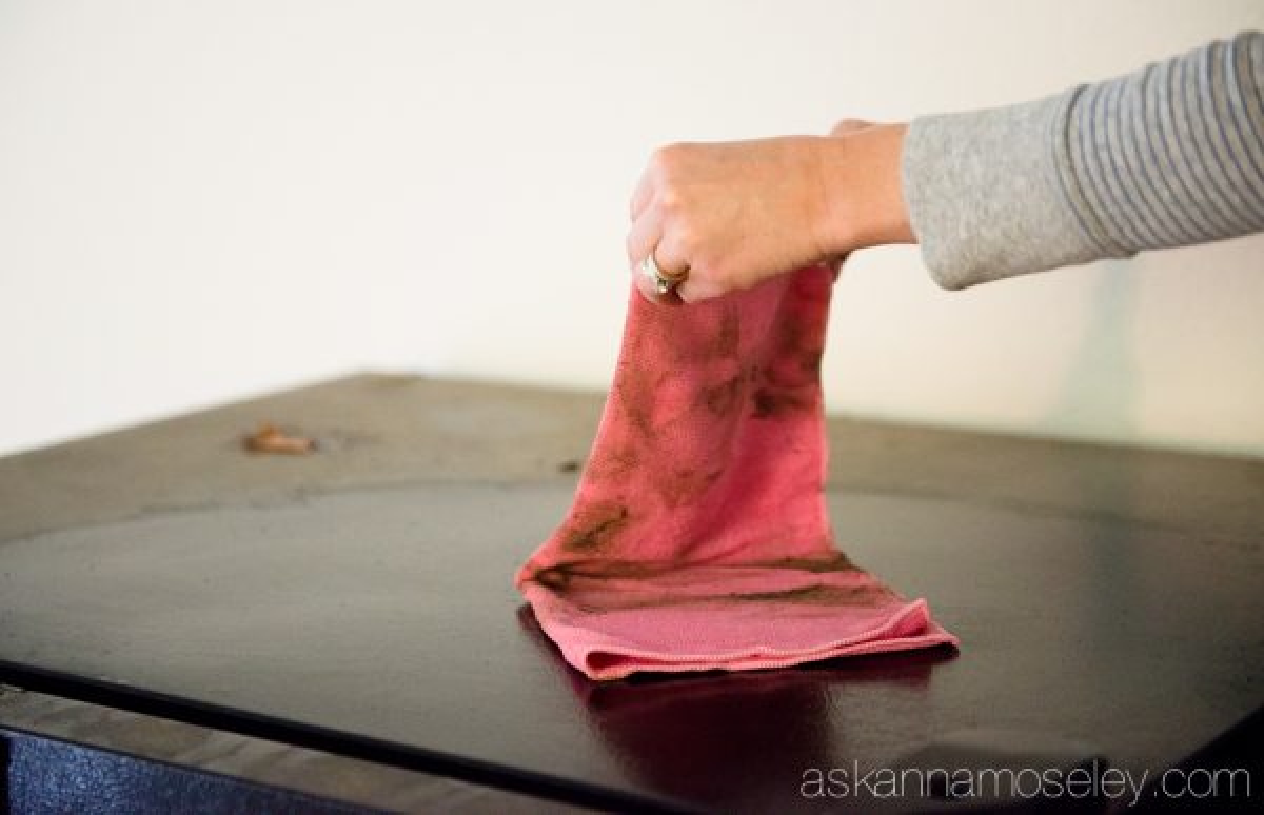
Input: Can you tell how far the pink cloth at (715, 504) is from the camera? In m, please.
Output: 1.64
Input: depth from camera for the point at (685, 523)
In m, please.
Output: 1.63
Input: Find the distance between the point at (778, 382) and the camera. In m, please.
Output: 1.66
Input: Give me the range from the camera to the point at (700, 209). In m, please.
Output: 1.49
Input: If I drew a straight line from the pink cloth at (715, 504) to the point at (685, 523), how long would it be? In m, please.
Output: 0.03
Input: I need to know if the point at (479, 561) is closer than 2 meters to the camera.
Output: Yes.
